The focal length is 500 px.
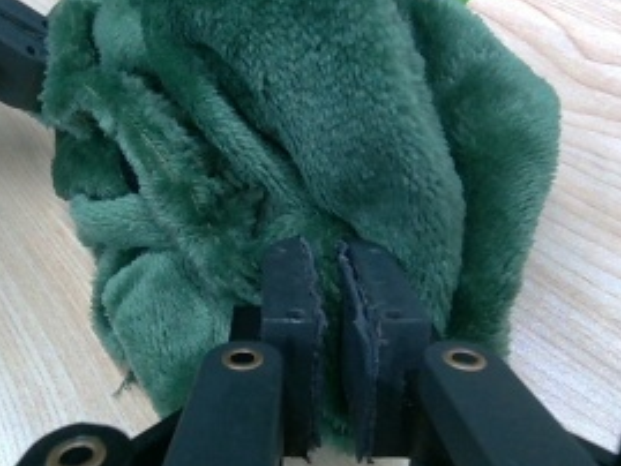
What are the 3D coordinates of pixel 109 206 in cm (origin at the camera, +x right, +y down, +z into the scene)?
(-5.2, -0.7, 12.7)

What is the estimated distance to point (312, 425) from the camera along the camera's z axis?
0.251 ft

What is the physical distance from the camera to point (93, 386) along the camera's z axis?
5.38 inches

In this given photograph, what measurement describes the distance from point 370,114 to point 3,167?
15.5 cm

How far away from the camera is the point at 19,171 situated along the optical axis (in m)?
0.18

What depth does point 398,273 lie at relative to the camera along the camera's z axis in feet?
0.29

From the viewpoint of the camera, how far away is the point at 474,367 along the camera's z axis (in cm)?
6.7

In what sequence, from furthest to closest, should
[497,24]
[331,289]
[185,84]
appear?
[497,24], [185,84], [331,289]

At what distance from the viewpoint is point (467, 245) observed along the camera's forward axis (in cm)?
10.4

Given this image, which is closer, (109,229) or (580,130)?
(109,229)

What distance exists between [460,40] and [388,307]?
7.1 cm

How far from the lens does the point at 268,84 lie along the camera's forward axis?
0.11m

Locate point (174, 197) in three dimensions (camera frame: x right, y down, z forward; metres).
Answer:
(-0.032, -0.008, 0.118)

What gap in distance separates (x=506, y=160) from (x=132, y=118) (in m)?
0.09

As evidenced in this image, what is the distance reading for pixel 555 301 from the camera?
13.2cm

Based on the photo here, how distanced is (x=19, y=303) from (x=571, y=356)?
159mm

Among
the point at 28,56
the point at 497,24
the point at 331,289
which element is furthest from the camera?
the point at 497,24

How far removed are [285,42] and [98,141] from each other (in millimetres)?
59

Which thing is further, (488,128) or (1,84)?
(1,84)

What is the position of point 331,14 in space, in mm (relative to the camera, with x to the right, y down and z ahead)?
(4, -42, 98)

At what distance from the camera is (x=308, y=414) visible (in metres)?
0.07

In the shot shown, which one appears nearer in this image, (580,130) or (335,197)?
(335,197)

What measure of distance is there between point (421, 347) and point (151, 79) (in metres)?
0.09
